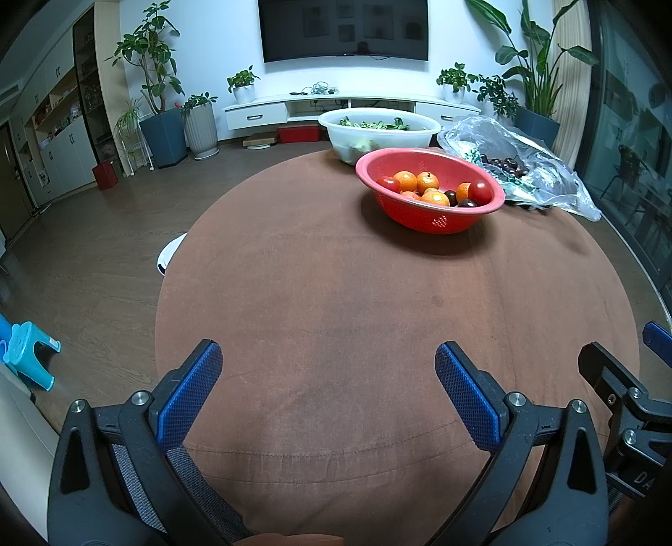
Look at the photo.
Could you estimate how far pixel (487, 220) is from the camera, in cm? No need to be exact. 36
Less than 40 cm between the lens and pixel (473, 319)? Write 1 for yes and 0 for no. 1
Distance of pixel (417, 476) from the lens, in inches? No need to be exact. 5
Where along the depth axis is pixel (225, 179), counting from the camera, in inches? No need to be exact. 71
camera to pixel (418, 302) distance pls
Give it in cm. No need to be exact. 25
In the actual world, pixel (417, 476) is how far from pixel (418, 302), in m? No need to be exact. 0.17
